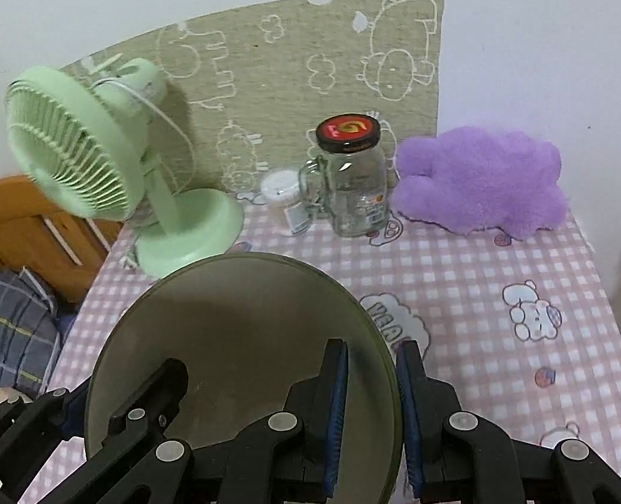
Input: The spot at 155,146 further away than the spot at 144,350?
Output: Yes.
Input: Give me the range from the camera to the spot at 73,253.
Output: 0.774 m.
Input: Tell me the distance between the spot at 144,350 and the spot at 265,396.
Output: 0.060 m.
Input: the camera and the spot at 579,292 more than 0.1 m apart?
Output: Yes.
